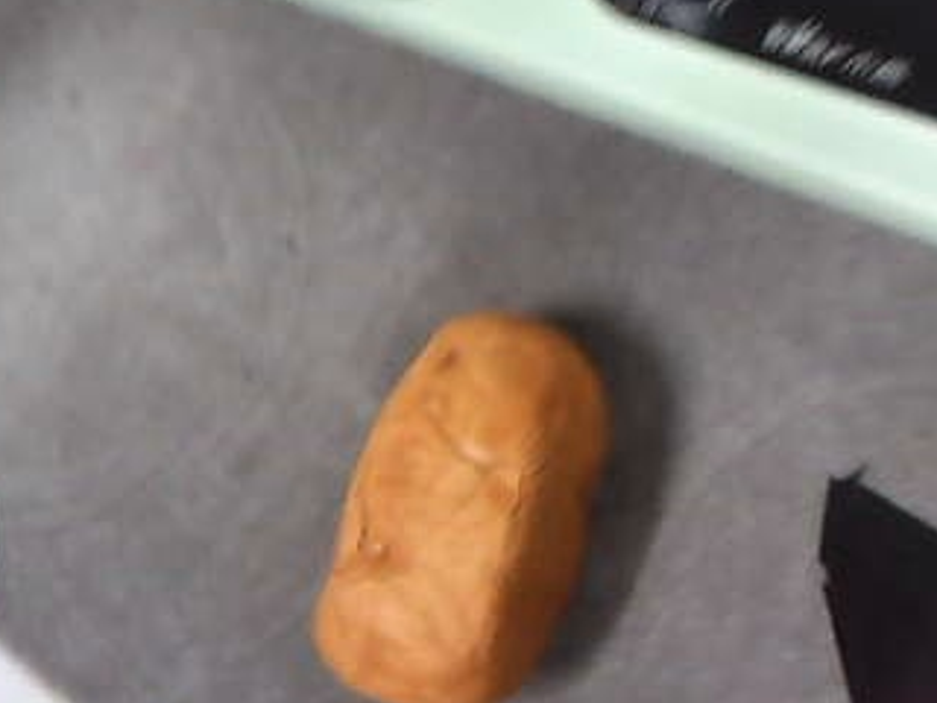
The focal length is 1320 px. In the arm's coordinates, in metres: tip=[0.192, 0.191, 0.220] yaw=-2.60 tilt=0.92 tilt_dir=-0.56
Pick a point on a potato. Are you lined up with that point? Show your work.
Potato: pixel (467, 514)
Where the gripper would land if lowered straight down: (873, 692)
Offset right in the image ≈ -0.069 m
Offset up in the image ≈ 0.035 m
Image right, in the arm's axes = (cos(yaw), sin(yaw)) = (cos(-2.60), sin(-2.60)) = (-0.857, -0.516)
Image up, in the arm's axes = (-sin(yaw), cos(yaw)) = (0.516, -0.857)
Move = offset right × image right + offset up × image up = -0.069 × (-0.857, -0.516) + 0.035 × (0.516, -0.857) = (0.077, 0.006) m
Target = tip + move = (0.192, 0.191) + (0.077, 0.006) = (0.269, 0.197) m
Distance to move = √(0.077² + 0.006²) = 0.077 m
Lined up (within 0.02 m)? 0.077 ≥ 0.02, so no
